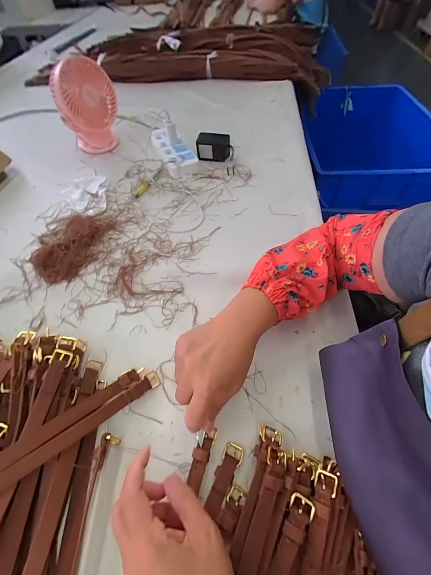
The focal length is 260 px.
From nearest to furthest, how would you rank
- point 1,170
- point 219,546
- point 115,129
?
point 219,546, point 1,170, point 115,129

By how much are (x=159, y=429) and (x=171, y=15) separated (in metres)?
1.463

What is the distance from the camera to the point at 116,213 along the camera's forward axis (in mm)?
528

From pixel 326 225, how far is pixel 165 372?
0.304 meters

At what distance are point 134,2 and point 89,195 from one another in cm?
144.4

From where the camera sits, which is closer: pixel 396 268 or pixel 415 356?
pixel 415 356

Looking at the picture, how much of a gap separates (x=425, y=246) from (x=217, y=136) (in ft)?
1.710

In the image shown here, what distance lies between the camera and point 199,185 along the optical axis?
581 mm

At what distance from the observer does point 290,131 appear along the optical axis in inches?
38.34

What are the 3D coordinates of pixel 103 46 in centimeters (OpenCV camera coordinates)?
(-45.5, -97.6, 105.9)

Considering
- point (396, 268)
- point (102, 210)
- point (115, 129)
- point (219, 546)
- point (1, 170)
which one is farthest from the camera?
point (115, 129)

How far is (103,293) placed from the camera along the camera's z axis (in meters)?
0.423

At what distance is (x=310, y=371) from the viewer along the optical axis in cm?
34.8

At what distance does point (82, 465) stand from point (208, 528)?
15.3 centimetres

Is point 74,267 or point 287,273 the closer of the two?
point 287,273

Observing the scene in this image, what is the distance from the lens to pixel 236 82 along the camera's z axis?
34.37 inches

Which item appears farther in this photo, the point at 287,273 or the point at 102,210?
the point at 102,210

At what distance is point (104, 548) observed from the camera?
0.259 m

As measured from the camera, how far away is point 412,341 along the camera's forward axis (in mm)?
226

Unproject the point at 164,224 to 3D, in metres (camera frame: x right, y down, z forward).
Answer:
(-0.098, -0.121, 0.506)

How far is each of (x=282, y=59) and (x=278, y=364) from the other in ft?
3.246

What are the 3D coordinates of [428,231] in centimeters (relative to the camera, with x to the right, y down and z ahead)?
(19.7, -5.2, 24.2)

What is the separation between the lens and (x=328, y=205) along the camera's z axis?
1048mm
